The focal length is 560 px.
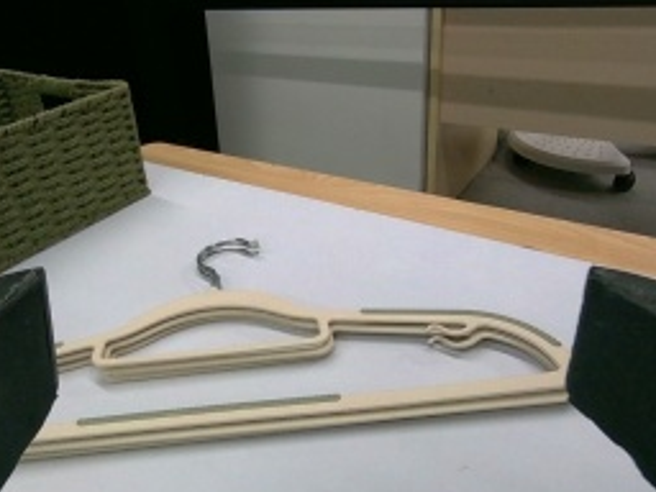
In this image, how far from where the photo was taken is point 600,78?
4.443 ft

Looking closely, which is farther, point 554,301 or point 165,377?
point 554,301

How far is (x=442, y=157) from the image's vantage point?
167.8 cm

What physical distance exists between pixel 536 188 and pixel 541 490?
174.9 centimetres

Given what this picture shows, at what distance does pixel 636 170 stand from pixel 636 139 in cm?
65.6

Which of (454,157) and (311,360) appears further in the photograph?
(454,157)

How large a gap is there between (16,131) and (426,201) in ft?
1.284

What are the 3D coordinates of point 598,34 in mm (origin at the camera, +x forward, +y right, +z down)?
(1318, 594, -470)

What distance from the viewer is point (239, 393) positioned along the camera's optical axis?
33.3 cm

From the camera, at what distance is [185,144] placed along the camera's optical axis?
1.572 m

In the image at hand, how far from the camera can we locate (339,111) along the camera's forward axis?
168.2cm

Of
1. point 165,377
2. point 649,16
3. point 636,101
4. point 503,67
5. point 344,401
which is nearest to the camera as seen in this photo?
point 344,401

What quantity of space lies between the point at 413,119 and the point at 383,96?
0.355ft

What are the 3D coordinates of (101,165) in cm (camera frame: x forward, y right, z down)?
(52.9, -22.4, -8.0)

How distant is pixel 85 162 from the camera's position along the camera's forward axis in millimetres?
514

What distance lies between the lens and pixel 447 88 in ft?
5.067

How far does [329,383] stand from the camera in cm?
33.8

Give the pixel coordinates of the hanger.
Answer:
(295, 370)
